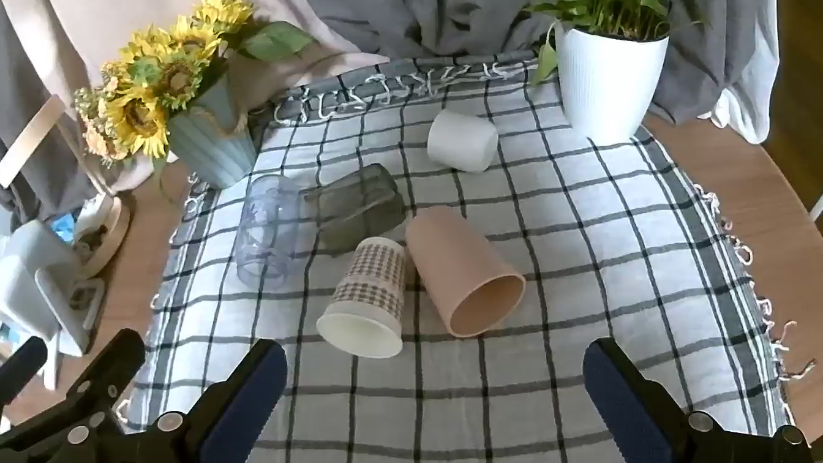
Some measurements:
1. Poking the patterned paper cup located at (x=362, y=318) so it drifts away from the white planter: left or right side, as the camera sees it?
right
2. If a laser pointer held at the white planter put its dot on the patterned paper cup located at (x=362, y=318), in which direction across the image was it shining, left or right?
left
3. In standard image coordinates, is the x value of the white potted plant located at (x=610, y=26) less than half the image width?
no
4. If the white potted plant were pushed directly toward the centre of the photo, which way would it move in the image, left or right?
left
